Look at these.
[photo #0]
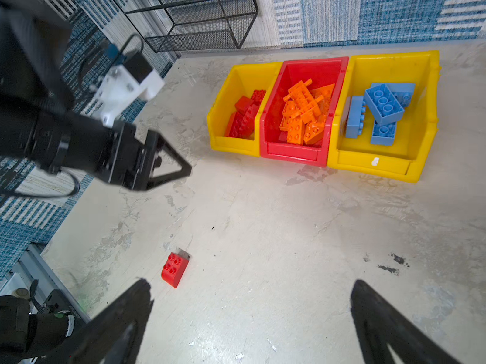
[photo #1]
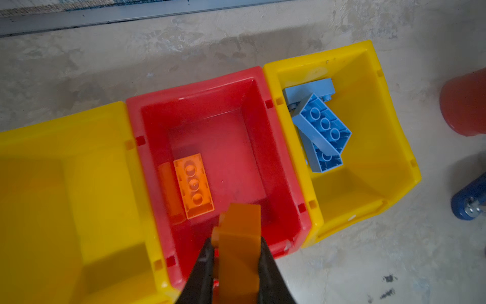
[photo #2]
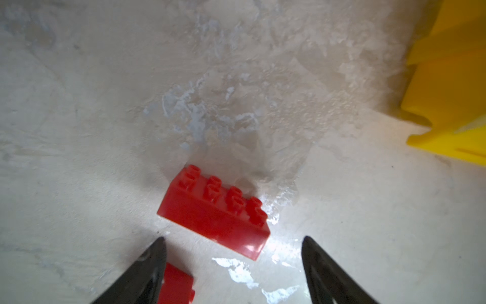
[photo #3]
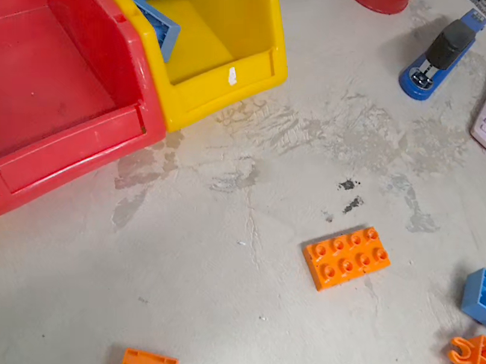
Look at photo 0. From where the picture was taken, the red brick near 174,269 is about 14.4 in away.
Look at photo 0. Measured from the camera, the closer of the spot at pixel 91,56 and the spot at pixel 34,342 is the spot at pixel 34,342.
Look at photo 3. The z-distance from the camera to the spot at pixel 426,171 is 14.9 in.
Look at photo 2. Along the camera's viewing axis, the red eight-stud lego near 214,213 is 4.0 in out.
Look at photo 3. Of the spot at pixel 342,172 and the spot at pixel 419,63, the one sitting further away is the spot at pixel 419,63.
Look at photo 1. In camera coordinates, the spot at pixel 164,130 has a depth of 7.6 in.
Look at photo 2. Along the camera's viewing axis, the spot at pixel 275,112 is 4.7 in out.
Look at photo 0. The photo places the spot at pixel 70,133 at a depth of 7.7 in.
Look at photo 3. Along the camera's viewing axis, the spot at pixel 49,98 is 12.5 in out.
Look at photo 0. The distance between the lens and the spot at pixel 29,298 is 18.6 in.
